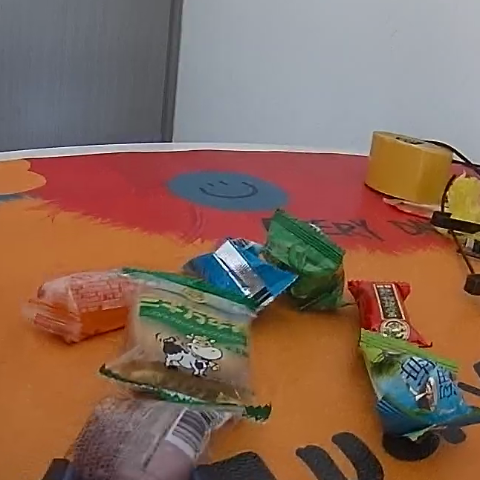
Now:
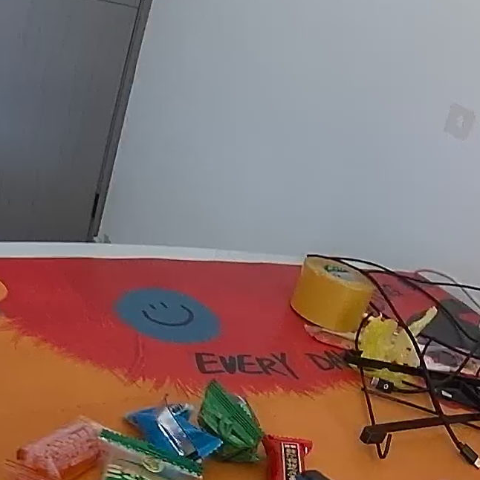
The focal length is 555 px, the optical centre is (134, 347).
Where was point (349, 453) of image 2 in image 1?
[453, 305]
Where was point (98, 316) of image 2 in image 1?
[148, 193]
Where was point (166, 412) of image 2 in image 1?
[225, 244]
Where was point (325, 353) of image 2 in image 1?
[410, 221]
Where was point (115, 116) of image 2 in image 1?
[168, 73]
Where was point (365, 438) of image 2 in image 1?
[470, 288]
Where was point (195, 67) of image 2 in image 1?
[239, 8]
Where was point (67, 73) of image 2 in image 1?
[113, 35]
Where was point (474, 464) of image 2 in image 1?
out of view
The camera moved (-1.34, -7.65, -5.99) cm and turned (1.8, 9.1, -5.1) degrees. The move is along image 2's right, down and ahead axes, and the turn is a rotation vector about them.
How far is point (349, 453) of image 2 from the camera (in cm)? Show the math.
Same point in image 1: (453, 305)
Lens distortion: too large to triangulate
Depth by eye ≈ 37.7 cm
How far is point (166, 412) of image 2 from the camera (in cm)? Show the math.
Same point in image 1: (225, 244)
Lens distortion: small
With the camera's turn undone = (225, 244) rotated by (-1.8, -9.1, 5.1) degrees = (144, 268)
Disparity in y = 268 − 412 = -144 px
Pixels from centre = 268 − 347 = -79 px
Depth = (focal length × move down − pixels from centre × move ahead) ÷ disparity = (555 × (-7.65) − (-79) × (-5.99)) ÷ (-144) = (-4245.75 − 473.21) ÷ (-144) = -4718.96 ÷ (-144) = 32.8 cm
